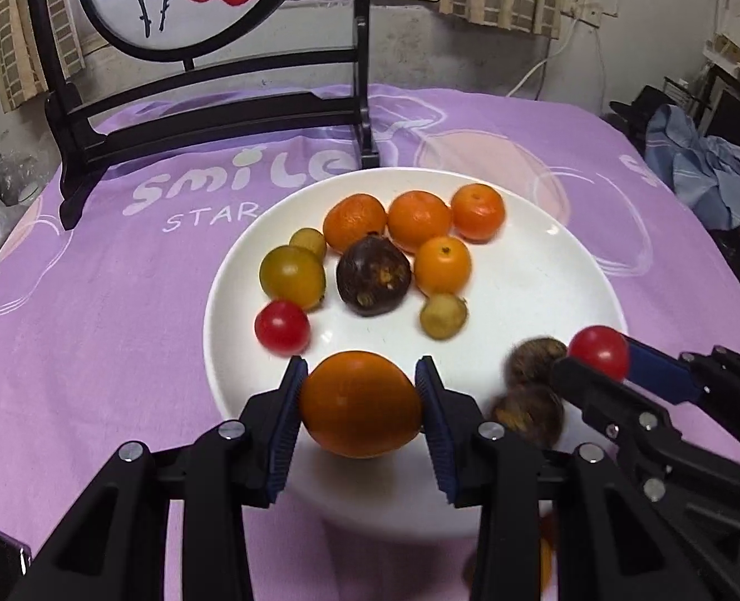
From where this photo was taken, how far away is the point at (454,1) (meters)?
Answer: 0.563 m.
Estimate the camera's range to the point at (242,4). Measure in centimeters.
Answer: 18.8 cm.
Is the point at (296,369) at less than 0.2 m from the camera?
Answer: Yes.
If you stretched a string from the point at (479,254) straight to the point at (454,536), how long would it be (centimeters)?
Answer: 19.2 cm.
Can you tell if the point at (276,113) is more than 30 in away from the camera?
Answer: No.
